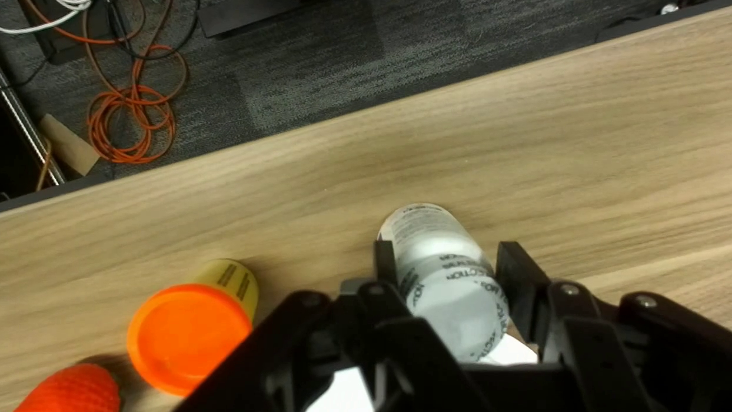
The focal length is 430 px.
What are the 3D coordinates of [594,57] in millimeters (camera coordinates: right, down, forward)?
(113, -73, 213)

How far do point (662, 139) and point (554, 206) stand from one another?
64 millimetres

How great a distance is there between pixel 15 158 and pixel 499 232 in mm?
1411

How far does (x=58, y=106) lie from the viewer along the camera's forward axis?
1.254 meters

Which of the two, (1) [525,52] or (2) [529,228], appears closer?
(2) [529,228]

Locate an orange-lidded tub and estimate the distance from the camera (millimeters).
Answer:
(190, 336), 185 millimeters

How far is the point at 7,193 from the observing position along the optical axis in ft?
3.941

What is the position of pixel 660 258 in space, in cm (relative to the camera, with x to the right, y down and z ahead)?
(16.5, 3.0, 24.1)

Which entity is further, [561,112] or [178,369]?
[561,112]

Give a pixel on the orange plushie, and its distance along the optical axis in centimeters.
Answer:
[76, 391], 21.3 centimeters

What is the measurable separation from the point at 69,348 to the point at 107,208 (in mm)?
87

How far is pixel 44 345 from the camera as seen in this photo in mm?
241

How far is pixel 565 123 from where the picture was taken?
0.221 m

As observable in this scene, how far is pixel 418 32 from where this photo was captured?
1.226 meters

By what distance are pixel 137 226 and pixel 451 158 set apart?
0.548 feet

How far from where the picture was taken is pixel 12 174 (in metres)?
1.194

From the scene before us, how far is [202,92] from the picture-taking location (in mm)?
1256

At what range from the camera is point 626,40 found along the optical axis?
21.2 cm

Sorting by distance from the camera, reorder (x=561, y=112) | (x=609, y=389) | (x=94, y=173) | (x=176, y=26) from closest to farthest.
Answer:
1. (x=609, y=389)
2. (x=561, y=112)
3. (x=176, y=26)
4. (x=94, y=173)
